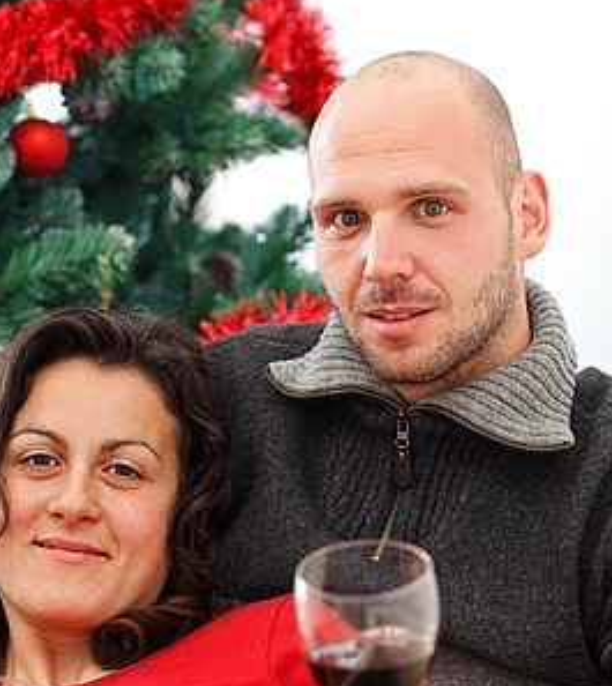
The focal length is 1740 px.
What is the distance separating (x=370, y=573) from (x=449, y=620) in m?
0.64

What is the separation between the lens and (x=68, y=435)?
5.93 feet

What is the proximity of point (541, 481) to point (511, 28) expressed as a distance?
63.0 inches

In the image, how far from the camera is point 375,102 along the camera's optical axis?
6.46 ft

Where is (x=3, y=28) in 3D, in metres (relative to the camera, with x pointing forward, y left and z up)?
(2.48, 0.42, 0.44)

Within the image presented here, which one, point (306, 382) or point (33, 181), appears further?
point (33, 181)

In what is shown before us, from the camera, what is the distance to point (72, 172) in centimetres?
276

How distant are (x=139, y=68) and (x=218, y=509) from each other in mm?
882

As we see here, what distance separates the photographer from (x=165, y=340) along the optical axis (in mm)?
1978

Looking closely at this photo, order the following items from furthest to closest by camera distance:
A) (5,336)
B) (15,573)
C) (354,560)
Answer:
(5,336) > (15,573) > (354,560)

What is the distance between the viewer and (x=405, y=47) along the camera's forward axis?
3504 millimetres

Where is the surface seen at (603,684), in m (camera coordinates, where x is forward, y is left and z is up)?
(1.87, -0.32, -0.37)

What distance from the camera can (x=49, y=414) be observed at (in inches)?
71.8

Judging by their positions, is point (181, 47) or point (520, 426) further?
point (181, 47)

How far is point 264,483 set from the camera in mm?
2003

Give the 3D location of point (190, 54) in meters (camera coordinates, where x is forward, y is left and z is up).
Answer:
(2.71, 0.18, 0.44)

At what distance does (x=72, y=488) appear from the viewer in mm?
1764

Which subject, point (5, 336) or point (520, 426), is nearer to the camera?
point (520, 426)

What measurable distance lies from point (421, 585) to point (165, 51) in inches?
61.6

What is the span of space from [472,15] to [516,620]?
183 cm

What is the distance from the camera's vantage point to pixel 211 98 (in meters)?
2.72

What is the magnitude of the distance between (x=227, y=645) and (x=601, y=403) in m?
0.52

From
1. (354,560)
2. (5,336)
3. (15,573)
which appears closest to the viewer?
(354,560)
